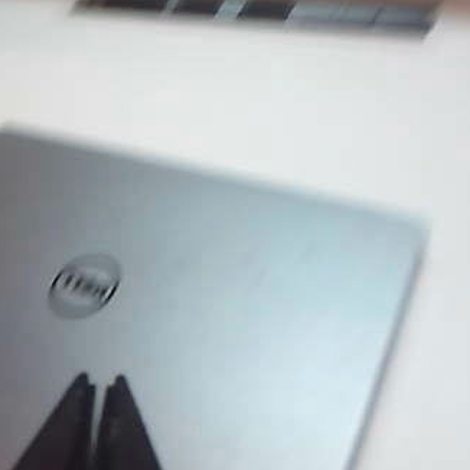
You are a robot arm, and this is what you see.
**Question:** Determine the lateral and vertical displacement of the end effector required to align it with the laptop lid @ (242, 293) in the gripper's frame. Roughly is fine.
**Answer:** Move 5 cm to the right and 17 cm down.

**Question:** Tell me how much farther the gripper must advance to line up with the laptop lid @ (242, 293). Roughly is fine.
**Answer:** 19 cm from the fingertips.

